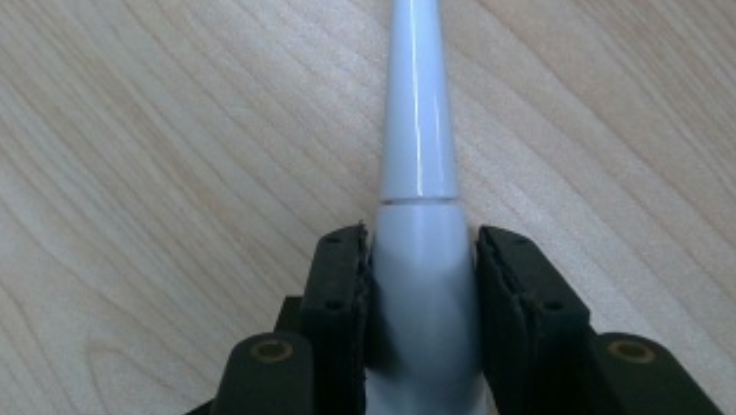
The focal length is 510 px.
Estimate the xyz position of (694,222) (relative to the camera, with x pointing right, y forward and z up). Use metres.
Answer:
(0.072, 0.110, -0.003)

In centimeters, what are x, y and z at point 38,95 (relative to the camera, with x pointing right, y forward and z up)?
(-7.4, 11.8, 2.5)

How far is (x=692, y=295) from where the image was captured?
11.0 centimetres

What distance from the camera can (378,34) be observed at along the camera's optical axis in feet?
0.378

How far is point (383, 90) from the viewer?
115 millimetres

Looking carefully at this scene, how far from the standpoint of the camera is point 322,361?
7.1cm

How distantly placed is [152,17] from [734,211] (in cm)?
13.6

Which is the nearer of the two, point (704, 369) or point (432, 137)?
point (432, 137)

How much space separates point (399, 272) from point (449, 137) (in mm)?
24

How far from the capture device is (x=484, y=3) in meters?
0.114

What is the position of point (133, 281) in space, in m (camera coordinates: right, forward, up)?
(-0.053, 0.116, -0.017)

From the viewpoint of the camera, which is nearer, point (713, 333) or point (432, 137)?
point (432, 137)

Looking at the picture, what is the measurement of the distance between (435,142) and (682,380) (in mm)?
48

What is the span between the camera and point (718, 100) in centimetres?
11.1

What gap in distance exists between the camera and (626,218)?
4.38 inches

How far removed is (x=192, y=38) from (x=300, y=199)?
0.043 m

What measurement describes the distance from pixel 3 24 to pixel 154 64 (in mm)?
36

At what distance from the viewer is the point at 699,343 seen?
4.31 inches

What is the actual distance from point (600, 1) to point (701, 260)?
0.061 m

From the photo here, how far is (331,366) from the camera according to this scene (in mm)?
71
